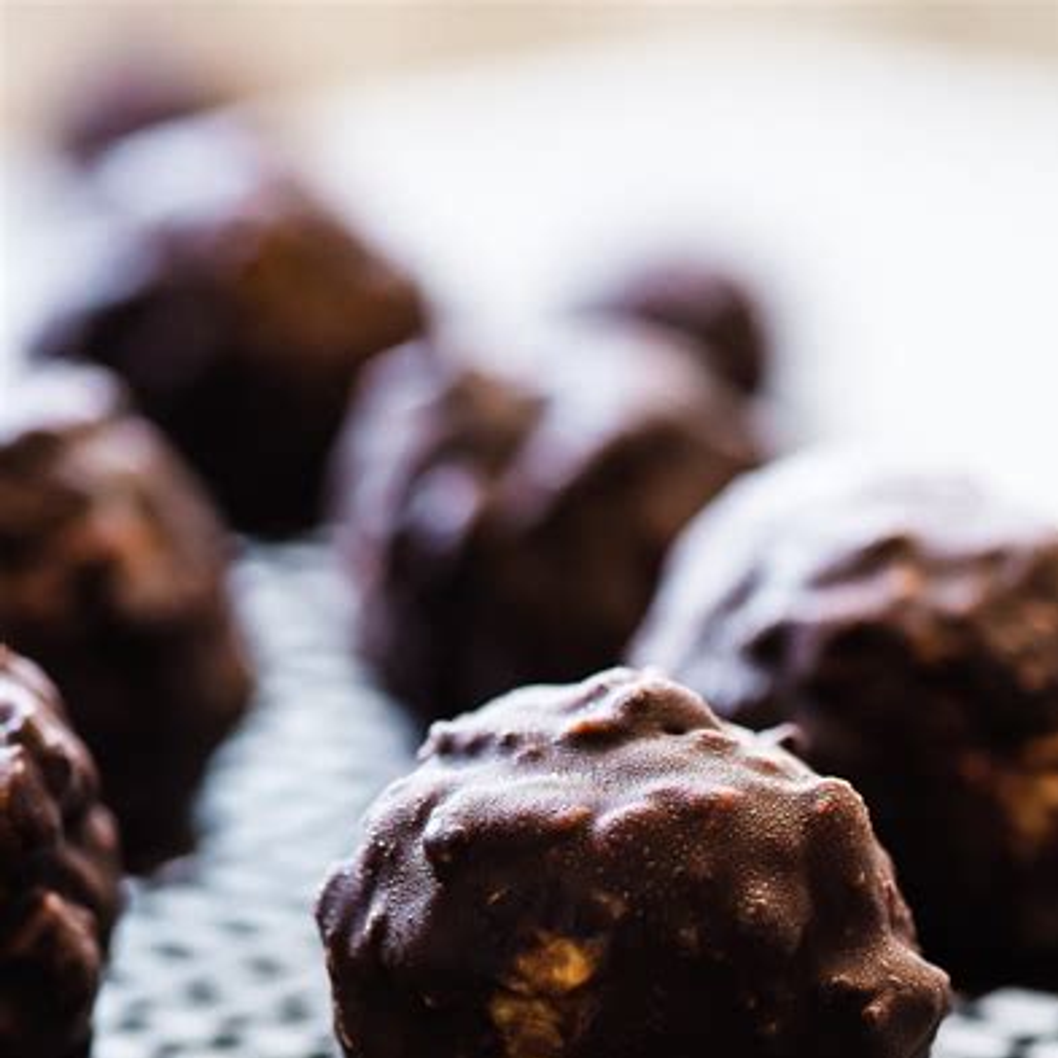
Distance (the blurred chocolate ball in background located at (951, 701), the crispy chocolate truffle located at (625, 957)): 6.9cm.
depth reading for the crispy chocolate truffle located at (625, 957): 32.6cm.
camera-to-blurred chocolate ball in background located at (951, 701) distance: 38.8cm.
